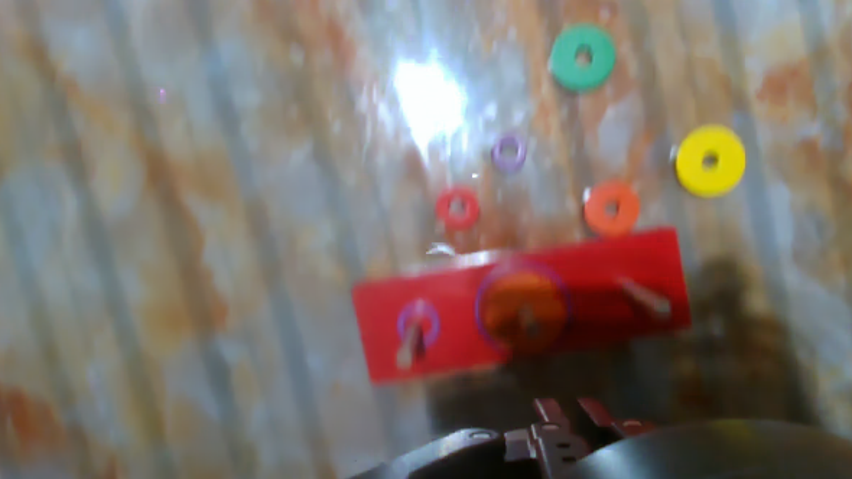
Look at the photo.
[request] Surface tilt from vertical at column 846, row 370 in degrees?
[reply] Approx. 90 degrees.
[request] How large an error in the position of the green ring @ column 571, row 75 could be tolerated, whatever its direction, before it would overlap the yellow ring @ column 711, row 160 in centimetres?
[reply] Approx. 5.4 cm.
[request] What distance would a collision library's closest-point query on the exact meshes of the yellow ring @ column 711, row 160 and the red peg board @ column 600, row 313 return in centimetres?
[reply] Approx. 2.3 cm.
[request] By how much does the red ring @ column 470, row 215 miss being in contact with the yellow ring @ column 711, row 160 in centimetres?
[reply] Approx. 10.8 cm.
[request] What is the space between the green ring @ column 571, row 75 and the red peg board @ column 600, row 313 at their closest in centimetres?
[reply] Approx. 7.9 cm.
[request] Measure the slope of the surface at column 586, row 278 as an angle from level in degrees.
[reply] Approx. 3 degrees.
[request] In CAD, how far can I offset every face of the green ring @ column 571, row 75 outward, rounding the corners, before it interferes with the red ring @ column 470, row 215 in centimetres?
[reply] Approx. 7.4 cm.
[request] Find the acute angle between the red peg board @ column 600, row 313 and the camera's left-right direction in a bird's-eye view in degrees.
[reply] Approx. 11 degrees.
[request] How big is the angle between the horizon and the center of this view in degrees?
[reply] Approx. 84 degrees.
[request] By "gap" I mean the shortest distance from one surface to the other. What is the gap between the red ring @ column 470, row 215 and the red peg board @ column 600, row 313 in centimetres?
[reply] Approx. 1.5 cm.
